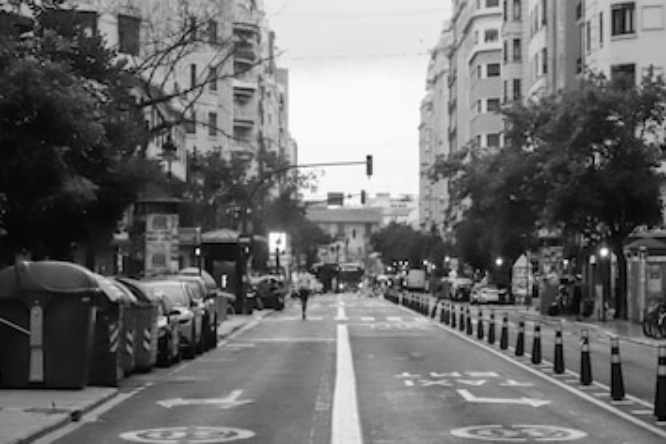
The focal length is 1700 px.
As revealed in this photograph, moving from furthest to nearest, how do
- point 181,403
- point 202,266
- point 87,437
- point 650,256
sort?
1. point 202,266
2. point 650,256
3. point 181,403
4. point 87,437

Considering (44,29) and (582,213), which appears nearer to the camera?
(44,29)

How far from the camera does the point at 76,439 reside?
731 inches

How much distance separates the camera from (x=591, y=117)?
63.3 metres

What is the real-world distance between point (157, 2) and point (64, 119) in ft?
116

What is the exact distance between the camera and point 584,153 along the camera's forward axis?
209 feet

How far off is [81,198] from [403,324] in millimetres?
27991

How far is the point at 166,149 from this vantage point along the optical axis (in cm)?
5465

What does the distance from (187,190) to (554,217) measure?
2069cm

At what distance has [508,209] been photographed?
254 ft

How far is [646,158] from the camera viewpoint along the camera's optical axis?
62996 mm

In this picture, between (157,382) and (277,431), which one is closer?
(277,431)

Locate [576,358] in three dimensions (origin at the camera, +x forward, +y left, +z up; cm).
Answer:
(3602, -514, -288)

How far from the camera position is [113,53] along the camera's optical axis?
39.4 meters

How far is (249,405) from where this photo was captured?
75.0 ft

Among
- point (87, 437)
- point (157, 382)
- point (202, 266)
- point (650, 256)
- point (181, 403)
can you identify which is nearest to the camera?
point (87, 437)

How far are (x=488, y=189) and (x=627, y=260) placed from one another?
37.1 feet

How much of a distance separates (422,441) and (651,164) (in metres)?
46.7

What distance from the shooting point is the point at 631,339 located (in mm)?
47760

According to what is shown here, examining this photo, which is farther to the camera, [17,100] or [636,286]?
[636,286]

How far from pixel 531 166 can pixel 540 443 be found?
5217cm

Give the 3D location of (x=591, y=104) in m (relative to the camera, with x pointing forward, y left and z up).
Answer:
(63.03, -9.60, 4.37)

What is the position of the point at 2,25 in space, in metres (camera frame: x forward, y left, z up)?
(36.37, 7.11, 4.23)
